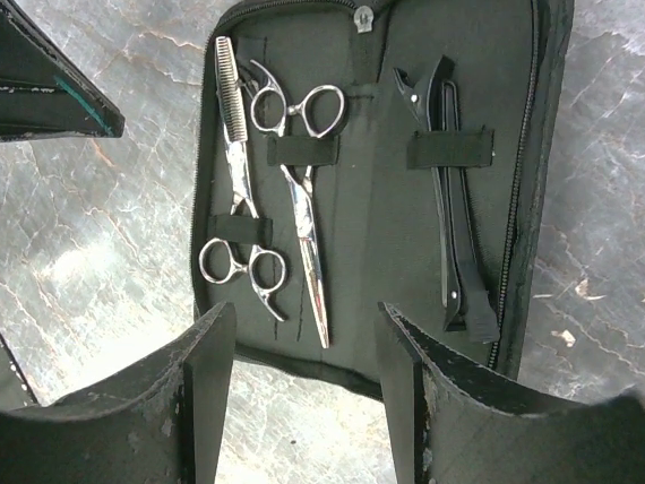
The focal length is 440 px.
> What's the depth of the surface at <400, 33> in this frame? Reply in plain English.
Along the camera's viewing axis, the surface at <400, 33> is 0.230 metres out.
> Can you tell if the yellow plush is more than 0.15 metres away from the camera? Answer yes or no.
I'd need a view that shows the yellow plush, and this one doesn't.
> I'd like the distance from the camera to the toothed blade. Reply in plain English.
The estimated depth of the toothed blade from the camera is 0.266 metres.
